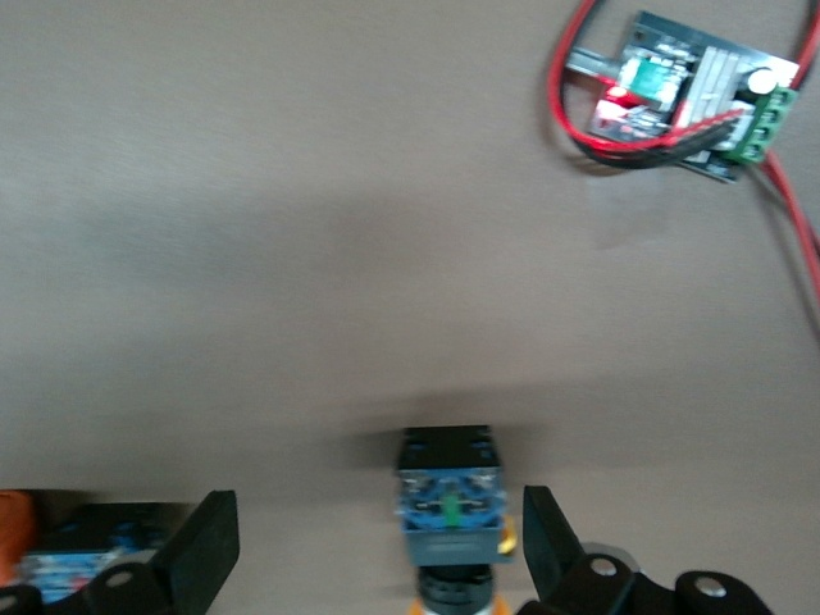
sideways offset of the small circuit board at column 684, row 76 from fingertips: 0.089 m to the right
